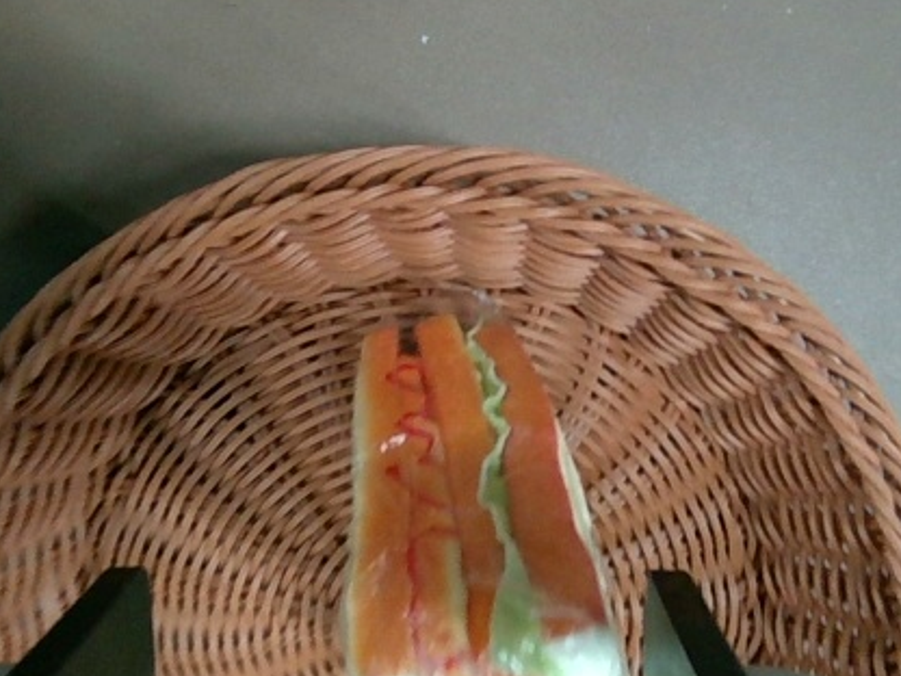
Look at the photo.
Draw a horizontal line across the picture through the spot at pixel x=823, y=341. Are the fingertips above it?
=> no
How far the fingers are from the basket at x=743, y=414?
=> 5.1 in
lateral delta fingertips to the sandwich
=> right by 0.5 in
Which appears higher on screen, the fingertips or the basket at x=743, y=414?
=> the basket at x=743, y=414
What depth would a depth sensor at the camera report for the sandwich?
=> 6.2 in
